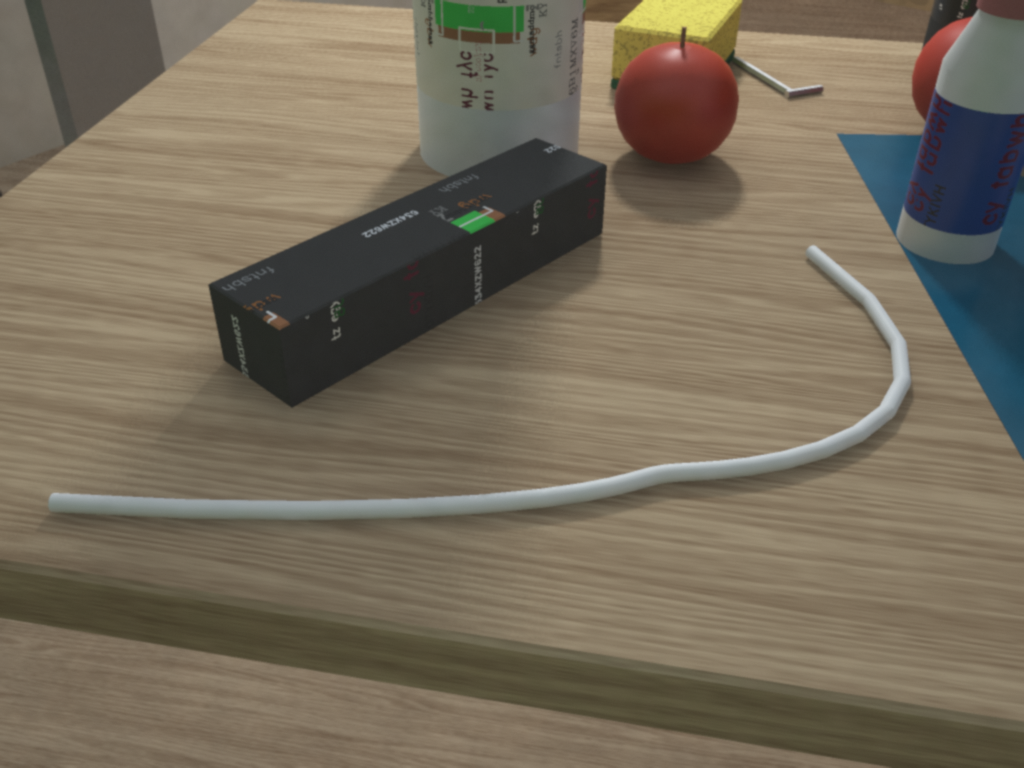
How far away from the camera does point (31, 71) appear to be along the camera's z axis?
8.217ft

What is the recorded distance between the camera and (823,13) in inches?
140.90

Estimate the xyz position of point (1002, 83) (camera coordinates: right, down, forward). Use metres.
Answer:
(0.201, -0.123, 0.409)

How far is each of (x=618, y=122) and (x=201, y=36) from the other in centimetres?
264.9

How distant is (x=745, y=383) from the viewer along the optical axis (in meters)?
0.387

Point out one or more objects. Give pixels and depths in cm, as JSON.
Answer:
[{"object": "box", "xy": [404, 268], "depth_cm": 38.6}]

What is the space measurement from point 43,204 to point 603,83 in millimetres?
339

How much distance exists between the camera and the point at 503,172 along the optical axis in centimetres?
45.0

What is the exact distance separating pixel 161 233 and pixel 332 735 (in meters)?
0.929

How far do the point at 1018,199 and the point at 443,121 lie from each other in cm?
29.7

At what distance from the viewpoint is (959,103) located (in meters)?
0.423

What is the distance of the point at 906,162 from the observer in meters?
0.546

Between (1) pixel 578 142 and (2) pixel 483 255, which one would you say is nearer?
(2) pixel 483 255

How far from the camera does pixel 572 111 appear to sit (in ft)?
1.713

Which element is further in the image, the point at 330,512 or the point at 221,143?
the point at 221,143

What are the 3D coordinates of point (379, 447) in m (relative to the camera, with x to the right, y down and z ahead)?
(-0.047, 0.023, 0.356)

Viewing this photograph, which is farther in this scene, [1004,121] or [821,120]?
[821,120]

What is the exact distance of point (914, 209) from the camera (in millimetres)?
461
